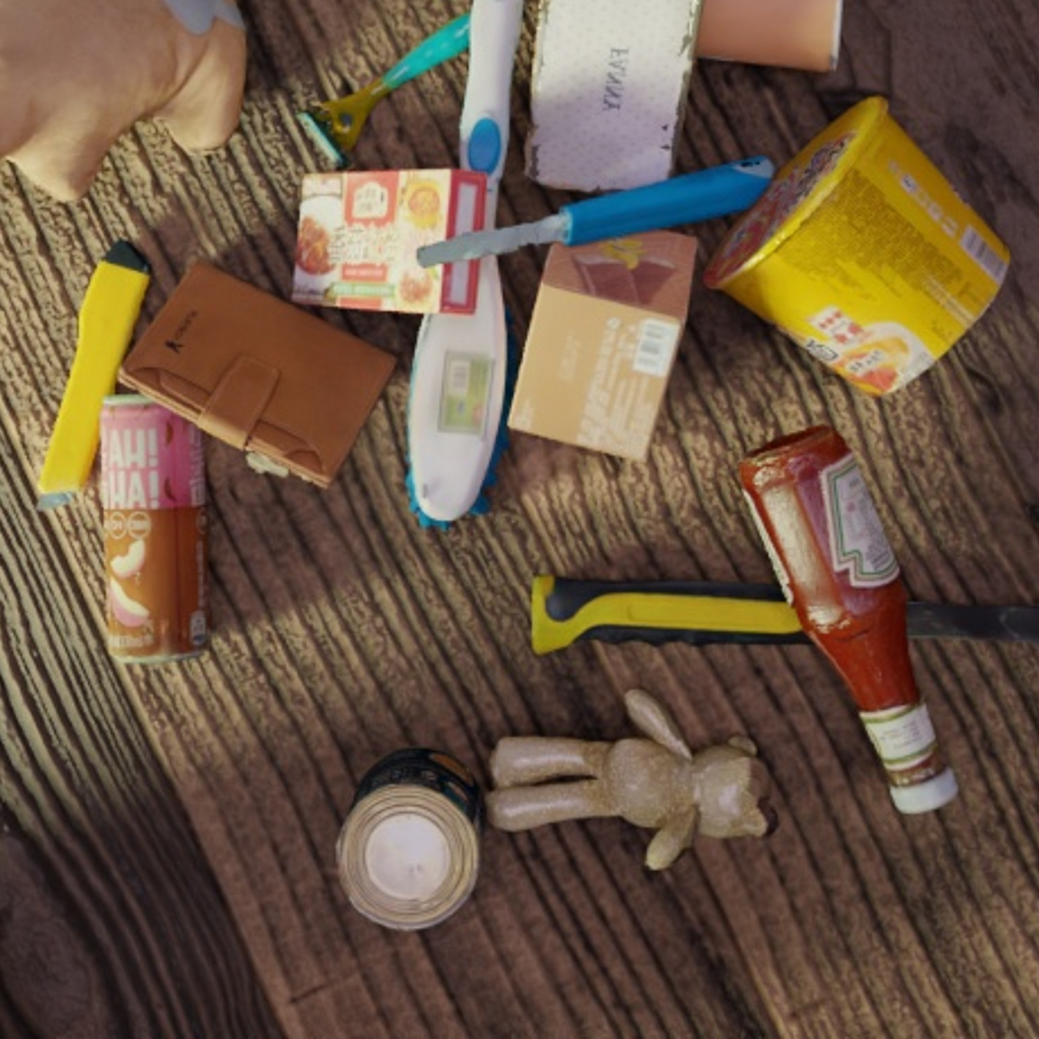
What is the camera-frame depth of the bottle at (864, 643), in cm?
109.3
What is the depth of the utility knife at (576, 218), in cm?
108.6
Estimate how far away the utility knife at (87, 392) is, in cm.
118.4
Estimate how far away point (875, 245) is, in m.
1.050
